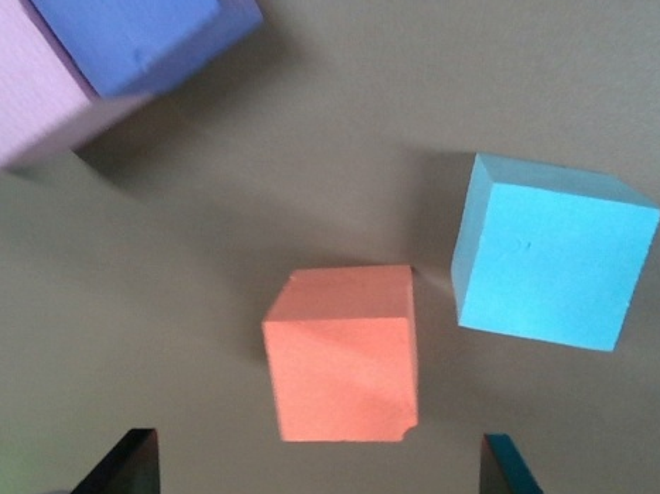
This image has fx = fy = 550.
Q: Tell me how far into the scene point [368, 139] sits, measured from the camera. In millimeters, please.
A: 255
Q: How far from the camera would you say the light blue block near [553, 254] is? In millimeters, please.
A: 197
Q: Which object has the greater depth, point [321, 6] or point [27, 106]?
A: point [321, 6]
Q: Is the orange block near [341, 354] nearer the camera than point [431, 436], or is it the reverse?
A: orange block near [341, 354]
Q: Point [171, 418] and point [151, 127]: which one is nearer to the camera?
A: point [151, 127]
Q: distance camera point [553, 235]
In millimeters, please.
A: 195
